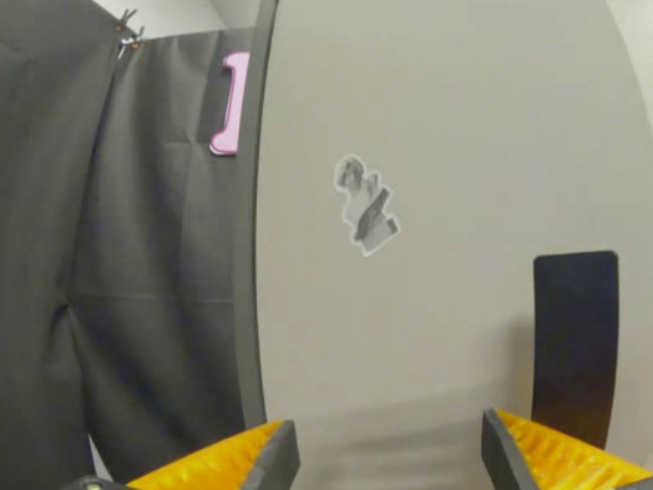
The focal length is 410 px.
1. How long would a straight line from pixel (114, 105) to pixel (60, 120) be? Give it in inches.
Looks like 8 in.
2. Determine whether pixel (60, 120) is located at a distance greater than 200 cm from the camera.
no
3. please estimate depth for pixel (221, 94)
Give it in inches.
I'd say 39 in.
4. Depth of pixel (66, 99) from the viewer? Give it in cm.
Close to 83 cm.
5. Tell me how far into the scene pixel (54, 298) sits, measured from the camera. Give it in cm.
Depth: 80 cm.
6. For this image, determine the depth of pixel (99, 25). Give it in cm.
90 cm, roughly.
